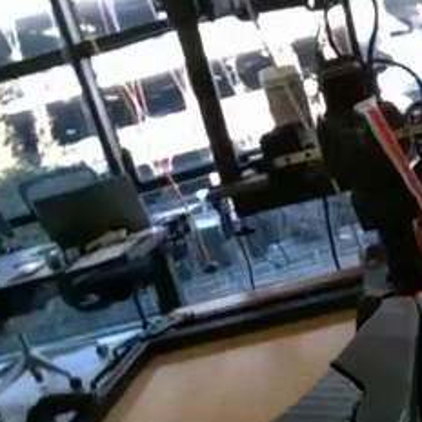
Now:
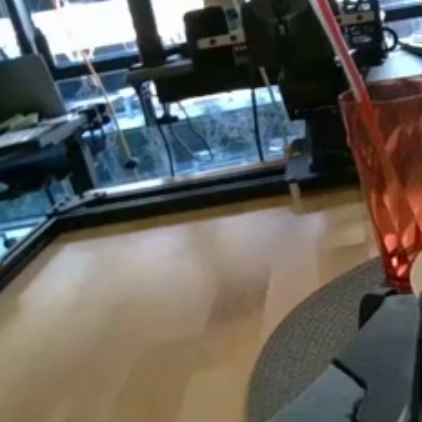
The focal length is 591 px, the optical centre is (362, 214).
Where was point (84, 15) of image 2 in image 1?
[163, 128]
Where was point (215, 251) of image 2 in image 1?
[301, 369]
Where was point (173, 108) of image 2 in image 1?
[250, 221]
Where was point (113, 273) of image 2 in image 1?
[205, 398]
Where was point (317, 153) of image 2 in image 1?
[392, 263]
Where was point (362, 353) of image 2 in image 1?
on the gripper
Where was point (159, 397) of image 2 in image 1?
out of view
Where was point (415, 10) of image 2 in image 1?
out of view
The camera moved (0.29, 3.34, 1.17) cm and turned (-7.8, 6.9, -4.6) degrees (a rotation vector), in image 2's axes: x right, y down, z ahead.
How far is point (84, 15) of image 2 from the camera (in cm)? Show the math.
In image 1: (163, 128)
Lens distortion: small
Corrected for the turn = (163, 128) rotated by (7.8, -6.9, 4.6) degrees = (84, 17)
Shift in y = 17 - 15 = 2 px, too small to triangulate
Estimated depth: about 301.3 cm
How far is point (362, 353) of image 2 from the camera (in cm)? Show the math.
In image 1: it moves with the camera, so can't triangulate
Estimated depth: about 7.8 cm
